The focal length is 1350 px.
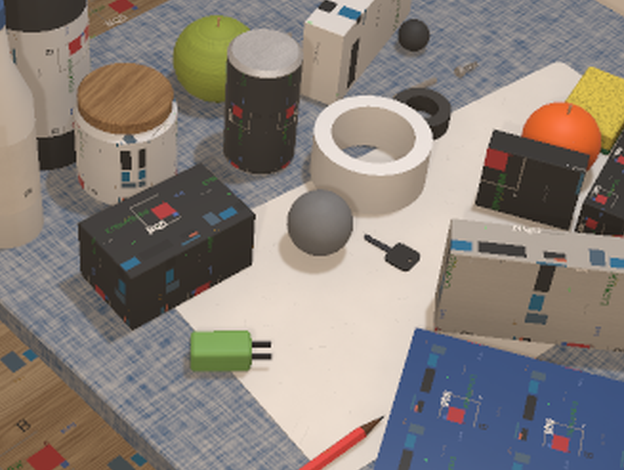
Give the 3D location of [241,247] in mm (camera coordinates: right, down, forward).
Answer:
(-58, 10, 1115)

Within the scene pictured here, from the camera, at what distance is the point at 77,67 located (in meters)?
1.145

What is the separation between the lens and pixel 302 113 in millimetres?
1286

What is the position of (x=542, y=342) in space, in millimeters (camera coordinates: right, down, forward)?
(190, 88, 1107)

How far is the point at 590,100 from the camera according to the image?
1293 mm

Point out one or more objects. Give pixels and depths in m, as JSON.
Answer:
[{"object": "book", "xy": [539, 453], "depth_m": 1.010}, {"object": "box", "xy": [550, 285], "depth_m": 1.058}, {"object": "charger", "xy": [224, 350], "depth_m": 1.047}]

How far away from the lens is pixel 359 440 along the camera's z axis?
1.020 meters

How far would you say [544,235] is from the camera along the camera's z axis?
1062mm

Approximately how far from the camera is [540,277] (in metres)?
1.052

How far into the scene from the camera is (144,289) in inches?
41.71

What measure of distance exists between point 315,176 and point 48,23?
274 millimetres

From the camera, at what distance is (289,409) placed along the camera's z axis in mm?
1043
